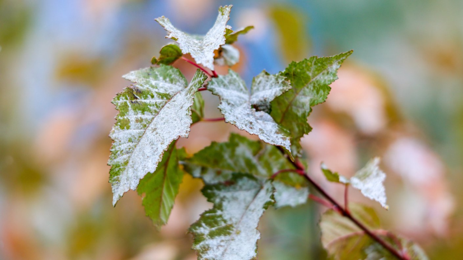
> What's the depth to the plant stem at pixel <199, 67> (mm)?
177
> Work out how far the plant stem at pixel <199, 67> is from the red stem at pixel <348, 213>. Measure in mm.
95
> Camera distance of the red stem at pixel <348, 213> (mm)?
210
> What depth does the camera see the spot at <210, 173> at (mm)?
201
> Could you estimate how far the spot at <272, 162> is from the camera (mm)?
207
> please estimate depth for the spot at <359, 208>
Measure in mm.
231
